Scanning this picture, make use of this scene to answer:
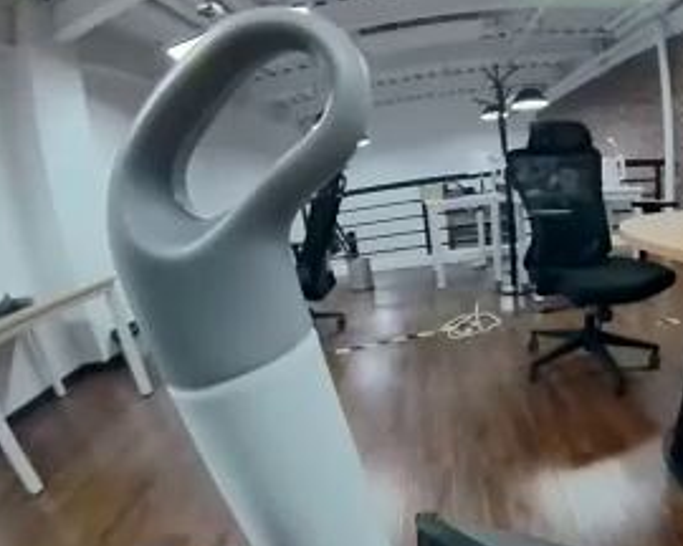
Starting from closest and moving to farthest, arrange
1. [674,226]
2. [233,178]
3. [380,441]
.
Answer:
[674,226] < [380,441] < [233,178]

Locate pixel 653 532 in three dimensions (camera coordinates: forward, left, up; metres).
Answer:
(1.028, -1.249, -1.000)

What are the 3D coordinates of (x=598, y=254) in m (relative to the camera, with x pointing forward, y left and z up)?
(2.414, -1.811, 0.185)

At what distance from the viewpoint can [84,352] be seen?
4.214 m

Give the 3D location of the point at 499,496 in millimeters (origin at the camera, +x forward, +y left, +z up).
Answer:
(1479, -720, -1014)

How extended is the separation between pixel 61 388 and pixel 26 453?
48.91 inches

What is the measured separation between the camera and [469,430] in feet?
6.638

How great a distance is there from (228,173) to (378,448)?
761.0cm

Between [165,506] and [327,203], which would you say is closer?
[165,506]

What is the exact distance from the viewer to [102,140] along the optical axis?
509.1cm

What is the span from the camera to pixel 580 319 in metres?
3.188

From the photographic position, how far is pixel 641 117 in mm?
6047

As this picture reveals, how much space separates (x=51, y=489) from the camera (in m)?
2.072

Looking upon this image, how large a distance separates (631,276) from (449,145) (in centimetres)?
719.6

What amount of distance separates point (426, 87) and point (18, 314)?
27.601 ft

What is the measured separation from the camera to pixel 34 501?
1.945 meters

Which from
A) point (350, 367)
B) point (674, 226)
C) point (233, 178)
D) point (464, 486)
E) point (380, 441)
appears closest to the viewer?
point (674, 226)

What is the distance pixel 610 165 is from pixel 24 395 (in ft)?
22.201

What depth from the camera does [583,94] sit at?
318.32 inches

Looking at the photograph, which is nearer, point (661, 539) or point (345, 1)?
point (661, 539)

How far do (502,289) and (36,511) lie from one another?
4.976 metres

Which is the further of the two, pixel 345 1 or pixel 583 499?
pixel 345 1

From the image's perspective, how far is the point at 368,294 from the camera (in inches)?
215.44
